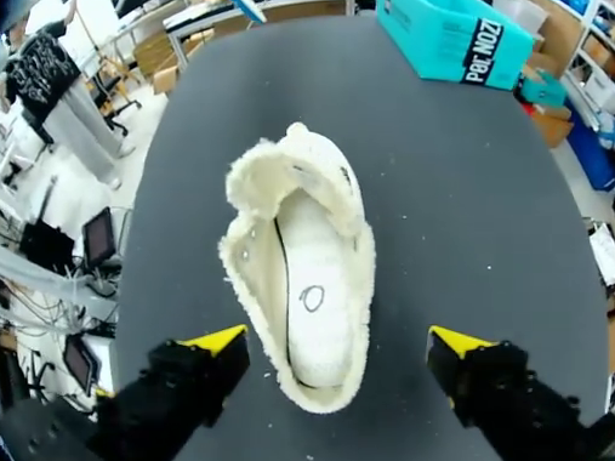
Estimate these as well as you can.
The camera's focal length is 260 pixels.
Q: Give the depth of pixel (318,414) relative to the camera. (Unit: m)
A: Roughly 0.19 metres
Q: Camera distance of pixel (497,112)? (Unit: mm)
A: Roughly 316 millimetres
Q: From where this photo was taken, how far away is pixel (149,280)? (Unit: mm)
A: Roughly 269 millimetres
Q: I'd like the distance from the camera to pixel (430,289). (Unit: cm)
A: Roughly 23 centimetres
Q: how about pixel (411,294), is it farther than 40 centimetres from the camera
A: No
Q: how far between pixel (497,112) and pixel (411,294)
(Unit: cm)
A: Roughly 37 centimetres
